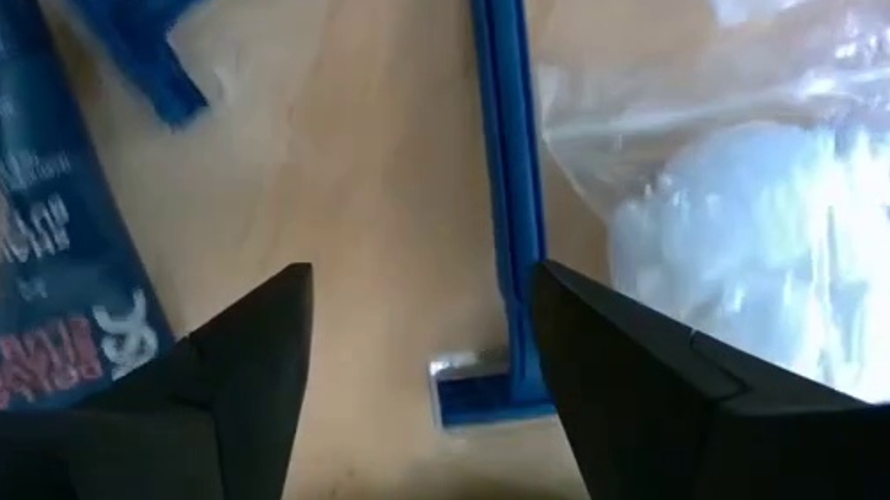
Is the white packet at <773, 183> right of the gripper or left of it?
right
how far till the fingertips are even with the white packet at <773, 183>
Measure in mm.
9 mm
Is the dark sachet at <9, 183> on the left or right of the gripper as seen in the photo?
left
